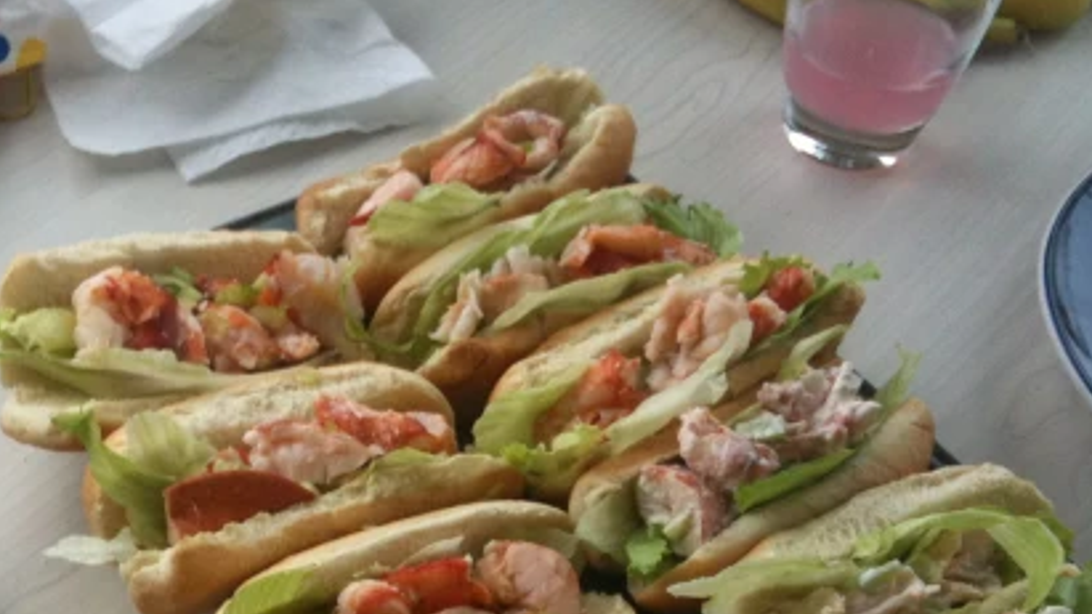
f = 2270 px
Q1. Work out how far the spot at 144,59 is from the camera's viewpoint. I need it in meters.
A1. 0.953 meters.

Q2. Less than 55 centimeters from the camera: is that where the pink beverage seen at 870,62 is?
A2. No.

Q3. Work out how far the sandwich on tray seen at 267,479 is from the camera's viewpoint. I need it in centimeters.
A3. 74.8 centimeters.

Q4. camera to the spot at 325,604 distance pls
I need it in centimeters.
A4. 73.1 centimeters.

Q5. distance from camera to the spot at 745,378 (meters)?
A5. 0.802 meters.

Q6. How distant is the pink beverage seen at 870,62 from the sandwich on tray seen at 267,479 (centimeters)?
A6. 37.1 centimeters.

